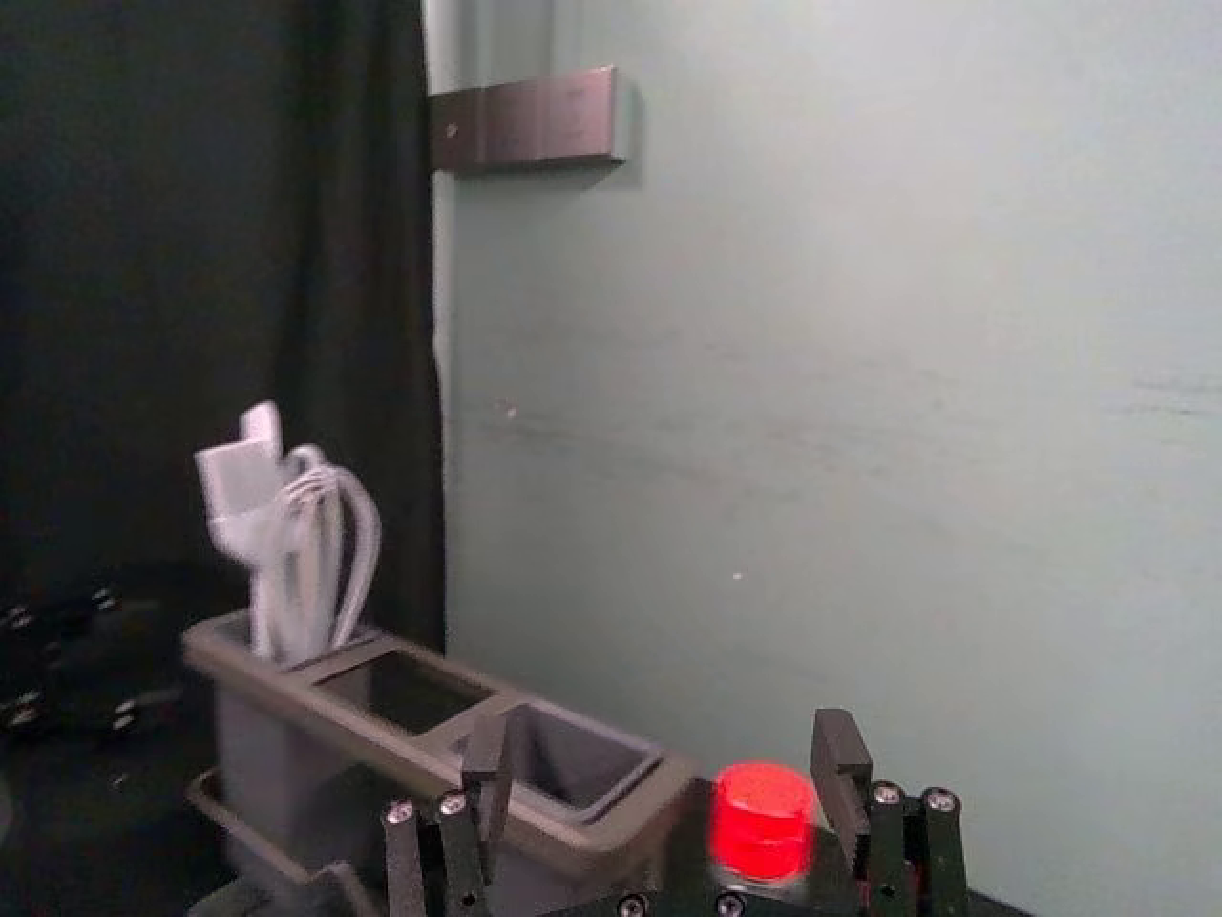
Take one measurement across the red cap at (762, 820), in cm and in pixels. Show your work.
Real size ≈ 3.0 cm
Edges: (713, 819), (812, 823)
Size in pixels = √((812 − 713)² + (823 − 819)²) = 99 px
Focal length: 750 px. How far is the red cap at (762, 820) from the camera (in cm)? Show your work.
Distance from the camera = focal length × real size ÷ size in pixels = 750 × 3.0 ÷ 99 = 22.7 cm
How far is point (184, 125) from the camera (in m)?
0.781
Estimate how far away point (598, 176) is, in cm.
83.6
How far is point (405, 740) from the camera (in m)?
0.265
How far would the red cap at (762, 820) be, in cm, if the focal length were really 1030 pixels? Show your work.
Distance from the camera = focal length × real size ÷ size in pixels = 1030 × 3.0 ÷ 99 = 31.2 cm
